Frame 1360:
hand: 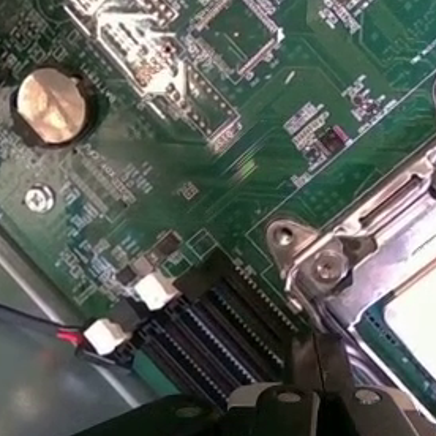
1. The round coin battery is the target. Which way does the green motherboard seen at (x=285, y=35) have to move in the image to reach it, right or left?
Left
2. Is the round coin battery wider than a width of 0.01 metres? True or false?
True
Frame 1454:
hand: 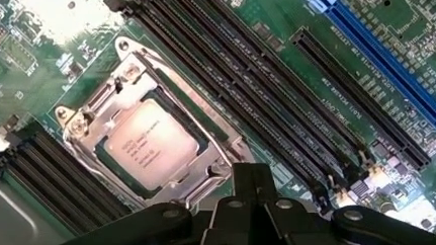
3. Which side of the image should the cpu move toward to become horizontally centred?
Right
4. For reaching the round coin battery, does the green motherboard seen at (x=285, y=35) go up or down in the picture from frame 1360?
Down
